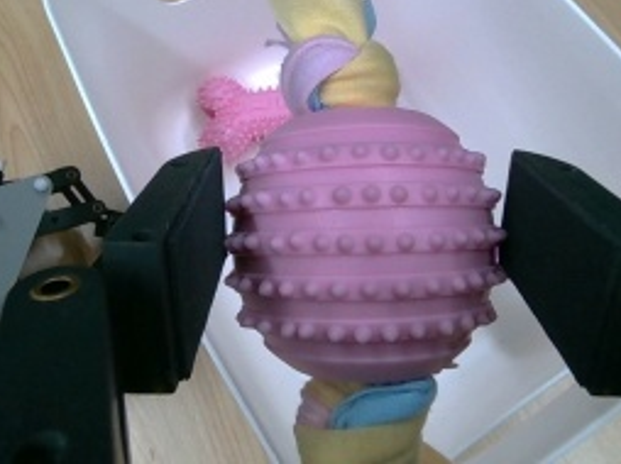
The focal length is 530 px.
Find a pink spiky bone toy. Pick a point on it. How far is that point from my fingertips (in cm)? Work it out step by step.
Where the fingertips would meet: at (363, 211), depth: about 11.2 cm
Pink spiky bone toy: at (363, 238), depth: about 8.5 cm
Ahead = object depth - fingertip depth = 8.5 - 11.2 = -2.7 cm
Right of the fingertips: about -0.2 cm
Down from the fingertips: about 0.2 cm
Straight-line distance = sqrt(ahead^2 + right^2 + down^2) = sqrt((-2.7)^2 + (-0.2)^2 + 0.2^2) = 2.7 cm
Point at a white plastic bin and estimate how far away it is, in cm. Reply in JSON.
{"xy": [519, 74], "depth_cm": 25.2}
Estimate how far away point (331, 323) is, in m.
0.09
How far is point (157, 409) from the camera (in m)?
0.29
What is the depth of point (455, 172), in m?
0.09
